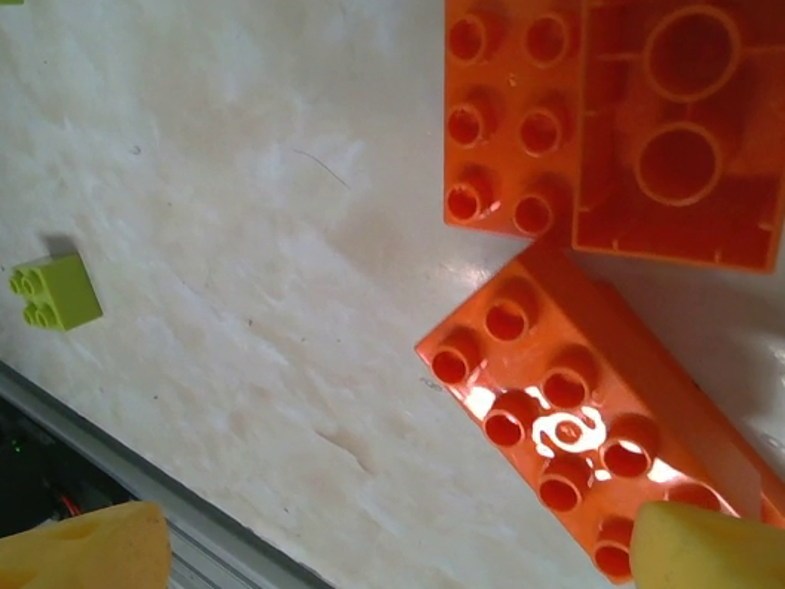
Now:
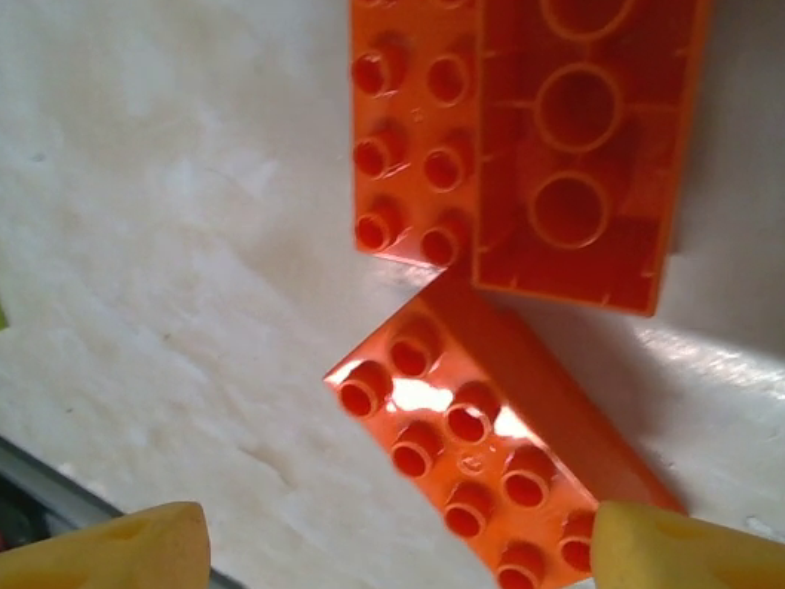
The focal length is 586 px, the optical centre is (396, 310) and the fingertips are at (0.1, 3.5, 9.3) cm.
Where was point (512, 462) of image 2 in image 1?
[612, 430]
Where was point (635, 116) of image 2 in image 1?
[752, 63]
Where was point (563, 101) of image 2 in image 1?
[673, 50]
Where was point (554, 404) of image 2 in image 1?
[655, 376]
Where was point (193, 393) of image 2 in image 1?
[275, 378]
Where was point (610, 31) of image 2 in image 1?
out of view
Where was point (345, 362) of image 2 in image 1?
[437, 330]
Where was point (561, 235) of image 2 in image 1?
[668, 191]
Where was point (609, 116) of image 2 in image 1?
[725, 59]
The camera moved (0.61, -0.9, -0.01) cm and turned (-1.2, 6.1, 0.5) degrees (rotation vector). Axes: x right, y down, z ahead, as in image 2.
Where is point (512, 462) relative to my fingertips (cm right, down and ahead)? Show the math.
Match in image 1: (612, 430)
Lens distortion: small
With the camera's turn undone = (612, 430) rotated by (1.2, -6.1, -0.5) degrees = (544, 412)
Shift in y = 412 - 462 = -50 px
Pixels from centre = 412 - 310 = 102 px
Depth = (focal length * move down - pixels from centre * move ahead) / shift = (586 * (-0.9) - 102 * (-0.01)) / (-50) = (-527.4 - (-1.02)) / (-50) = -526.38 / (-50) = 10.5 cm
Right of the camera = (x - centre x) * depth / focal length = (512 - 396) * 10.5 / 586 = 2.1 cm
Down from the camera = (y - centre y) * depth / focal length = (462 - 310) * 10.5 / 586 = 2.7 cm
Offset = (right, down, depth) - fingertips = (2.1, 2.7, 10.5) - (0.1, 3.5, 9.3) = (2.0, -0.8, 1.2) cm
If I closed now, would that point be between the fingertips? maybe
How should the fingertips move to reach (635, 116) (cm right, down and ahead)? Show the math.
Match in image 1: (752, 63)
Lens distortion: small
With the camera's turn undone = (752, 63) rotated by (1.2, -6.1, -0.5) degrees = (672, 60)
Shift in y = 60 - 116 = -56 px
Pixels from centre = 60 - 310 = -250 px
Depth = (focal length * move down - pixels from centre * move ahead) / shift = (586 * (-0.9) - (-250) * (-0.01)) / (-56) = (-527.4 - 2.5) / (-56) = -529.9 / (-56) = 9.5 cm
Right of the camera = (x - centre x) * depth / focal length = (635 - 396) * 9.5 / 586 = 3.9 cm
Down from the camera = (y - centre y) * depth / focal length = (116 - 310) * 9.5 / 586 = -3.1 cm
Offset = (right, down, depth) - fingertips = (3.9, -3.1, 9.5) - (0.1, 3.5, 9.3) = (3.8, -6.6, 0.2) cm
If I closed now, would that point be between the fingertips? no
